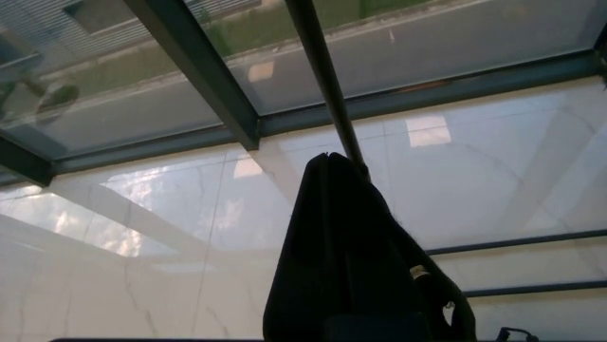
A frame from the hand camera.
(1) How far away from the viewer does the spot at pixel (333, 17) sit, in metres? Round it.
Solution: Roughly 1.14 metres.
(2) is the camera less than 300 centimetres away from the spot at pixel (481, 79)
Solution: yep
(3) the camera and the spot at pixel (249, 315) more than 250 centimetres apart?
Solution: nope
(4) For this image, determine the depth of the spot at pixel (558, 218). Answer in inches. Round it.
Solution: Its depth is about 41 inches.
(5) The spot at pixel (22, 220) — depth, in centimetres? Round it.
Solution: The spot at pixel (22, 220) sits about 182 centimetres away.
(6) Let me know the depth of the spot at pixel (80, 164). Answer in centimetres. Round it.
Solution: Somewhere near 183 centimetres.
